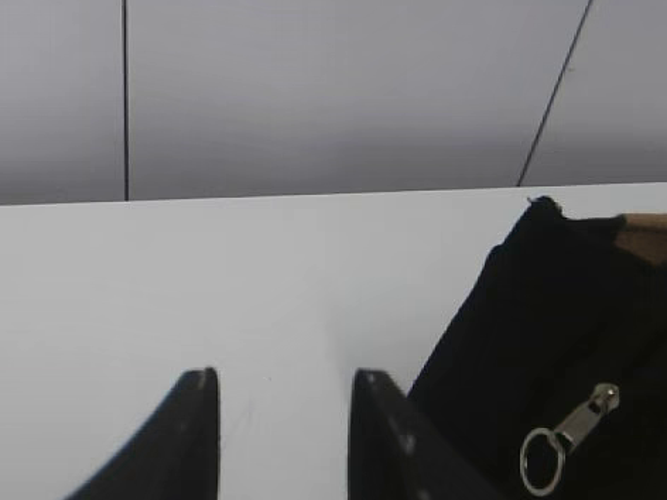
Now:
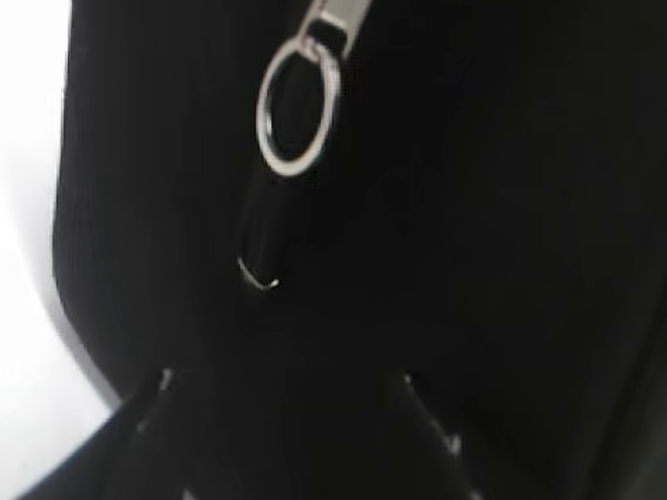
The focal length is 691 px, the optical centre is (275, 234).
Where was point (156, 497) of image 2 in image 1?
on the gripper
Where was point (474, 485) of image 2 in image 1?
on the gripper
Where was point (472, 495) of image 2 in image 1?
on the gripper
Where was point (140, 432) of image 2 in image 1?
on the gripper
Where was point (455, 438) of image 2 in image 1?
on the gripper
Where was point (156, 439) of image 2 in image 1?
on the gripper
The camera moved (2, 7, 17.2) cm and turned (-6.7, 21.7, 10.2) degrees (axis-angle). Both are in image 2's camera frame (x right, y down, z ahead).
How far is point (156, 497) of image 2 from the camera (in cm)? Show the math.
Match in image 1: it moves with the camera, so can't triangulate
Depth by eye ~ 9.4 cm
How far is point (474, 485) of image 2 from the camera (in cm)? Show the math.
Match in image 1: it moves with the camera, so can't triangulate
Depth by eye ~ 8.3 cm
